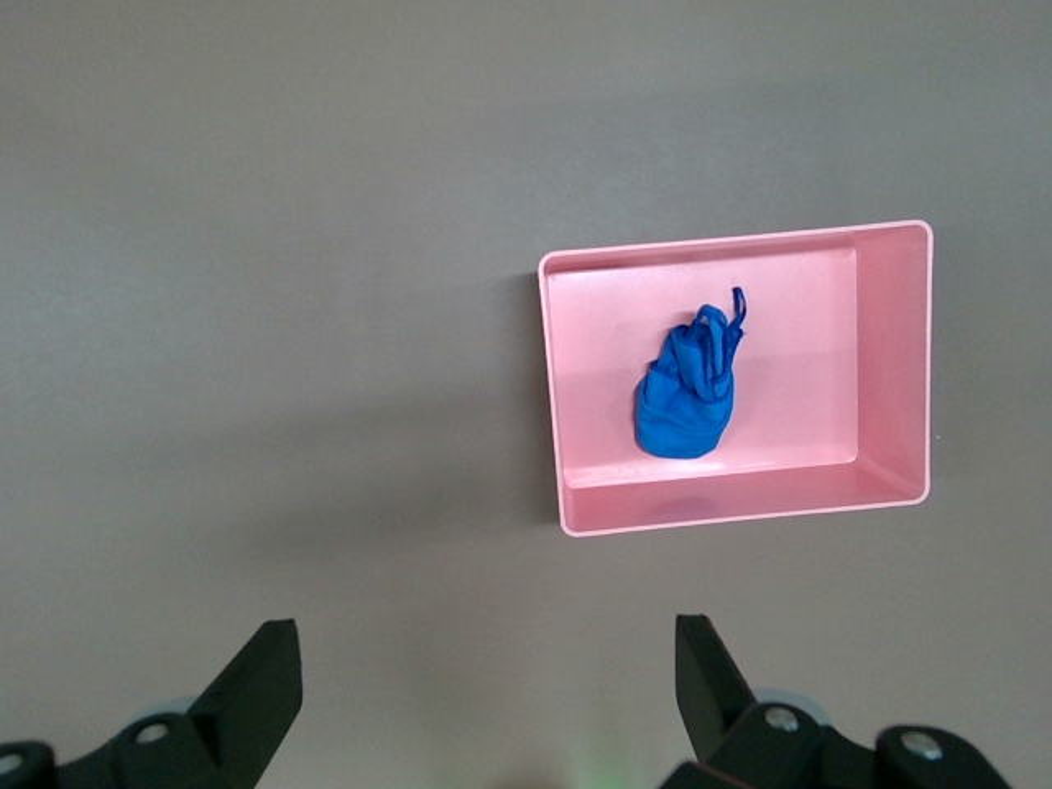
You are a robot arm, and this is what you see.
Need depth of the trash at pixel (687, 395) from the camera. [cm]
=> 60.3 centimetres
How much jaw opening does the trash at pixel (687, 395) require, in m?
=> 0.077 metres
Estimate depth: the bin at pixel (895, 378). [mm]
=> 574 millimetres
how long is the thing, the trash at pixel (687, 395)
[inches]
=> 5.5 inches
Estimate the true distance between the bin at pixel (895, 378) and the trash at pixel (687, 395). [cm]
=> 18.5 centimetres
